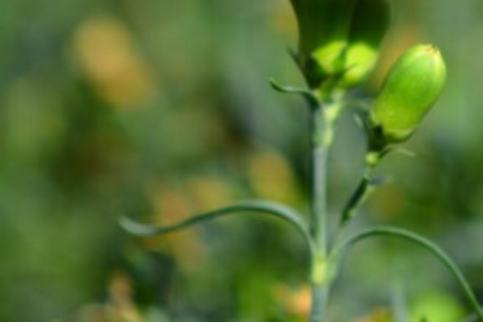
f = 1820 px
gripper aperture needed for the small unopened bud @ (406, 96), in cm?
That'd be about 1.1 cm.
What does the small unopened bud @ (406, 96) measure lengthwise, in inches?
I'd say 1.0 in.
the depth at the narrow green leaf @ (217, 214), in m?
The depth is 0.385 m.
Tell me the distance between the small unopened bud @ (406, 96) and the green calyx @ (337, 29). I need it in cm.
Roughly 2.1 cm in a straight line.
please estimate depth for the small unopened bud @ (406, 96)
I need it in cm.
It's roughly 37.9 cm from the lens.
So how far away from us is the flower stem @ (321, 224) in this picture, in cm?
Around 38.4 cm.
